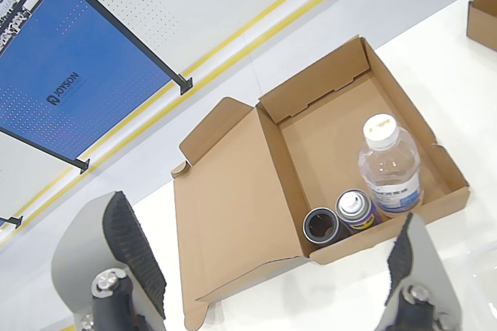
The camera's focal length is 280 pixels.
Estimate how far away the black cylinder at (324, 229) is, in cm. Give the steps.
Real size: about 5.3 cm
Edge pixels: (313, 209), (332, 243)
Apparent size = sqrt((332 - 313)^2 + (243 - 209)^2) = 39 px
Distance from the camera = focal length * real size / apparent size = 280 * 5.3 / 39 = 38.1 cm
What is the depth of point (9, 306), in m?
2.766
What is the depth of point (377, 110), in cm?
46.4
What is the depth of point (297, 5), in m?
2.022
